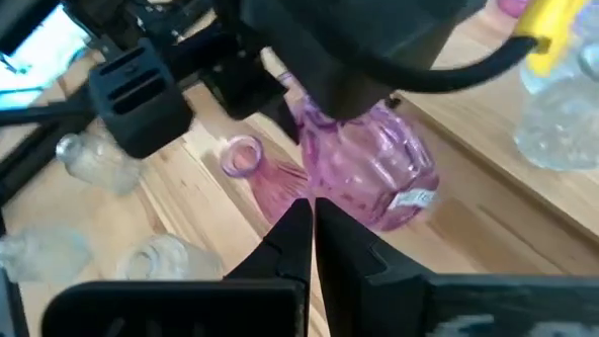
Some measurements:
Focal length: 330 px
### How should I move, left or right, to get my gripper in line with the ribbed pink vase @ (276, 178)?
Left.

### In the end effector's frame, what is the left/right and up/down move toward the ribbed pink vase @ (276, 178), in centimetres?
Left 1.5 cm, down 6.6 cm.

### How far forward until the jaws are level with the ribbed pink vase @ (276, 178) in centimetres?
About 16.9 cm.

